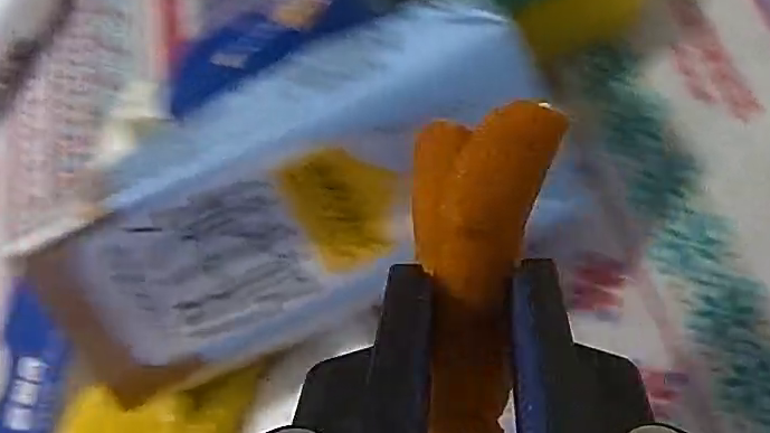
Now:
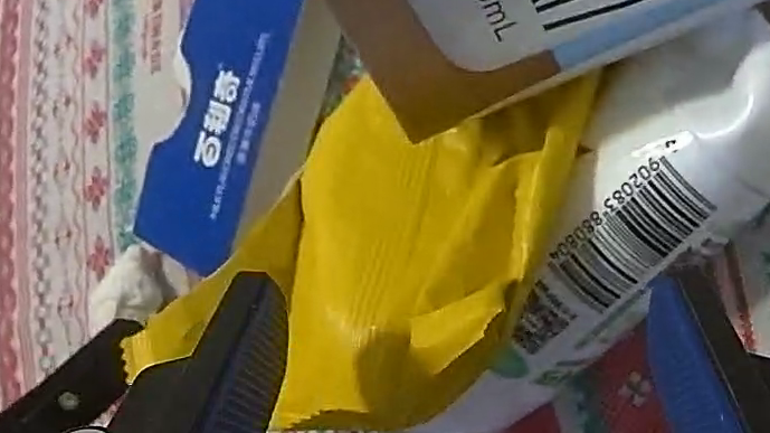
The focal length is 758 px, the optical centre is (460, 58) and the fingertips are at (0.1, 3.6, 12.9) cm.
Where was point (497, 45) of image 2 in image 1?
[164, 347]
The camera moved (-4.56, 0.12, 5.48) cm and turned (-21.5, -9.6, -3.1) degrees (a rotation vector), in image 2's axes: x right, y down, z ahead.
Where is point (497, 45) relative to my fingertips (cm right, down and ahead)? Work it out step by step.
In image 1: (164, 347)
Lens distortion: too large to triangulate
Depth by eye ≈ 12.1 cm
Right of the camera = (x - centre x) · depth / focal length = (497 - 460) · 12.1 / 758 = 0.6 cm
Down from the camera = (y - centre y) · depth / focal length = (45 - 58) · 12.1 / 758 = -0.2 cm
Offset = (right, down, depth) - fingertips = (0.6, -0.2, 12.1) - (0.1, 3.6, 12.9) = (0.5, -3.8, -0.8) cm
Between the fingers? no
